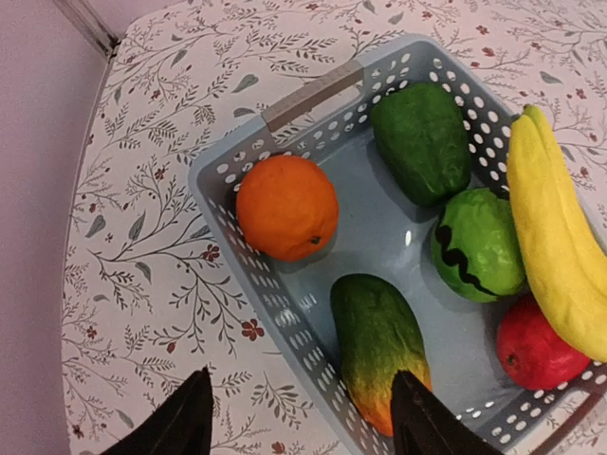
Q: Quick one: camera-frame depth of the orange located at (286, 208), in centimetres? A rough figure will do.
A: About 20 cm.
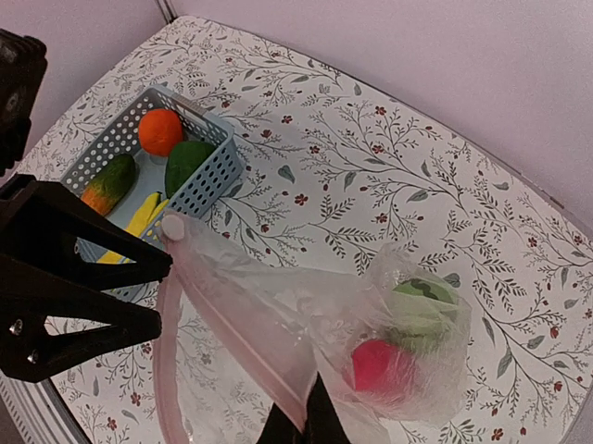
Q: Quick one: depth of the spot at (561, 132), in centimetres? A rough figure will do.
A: About 30 cm.
